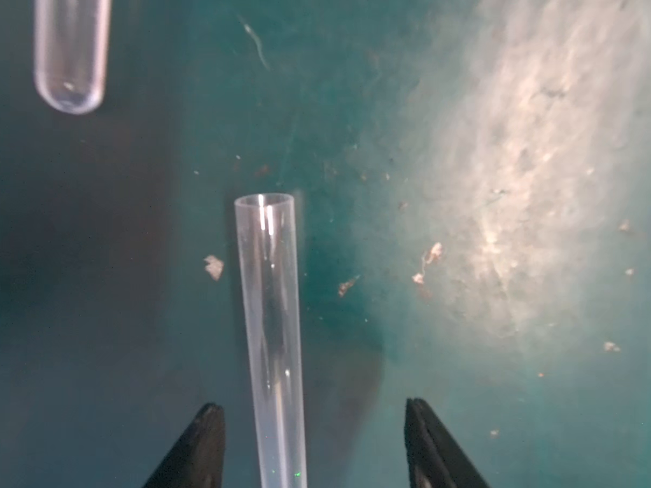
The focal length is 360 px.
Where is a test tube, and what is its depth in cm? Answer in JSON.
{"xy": [264, 213], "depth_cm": 9.9}
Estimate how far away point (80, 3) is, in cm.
9.2
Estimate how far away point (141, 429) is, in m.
0.123
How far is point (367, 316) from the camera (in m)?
0.107
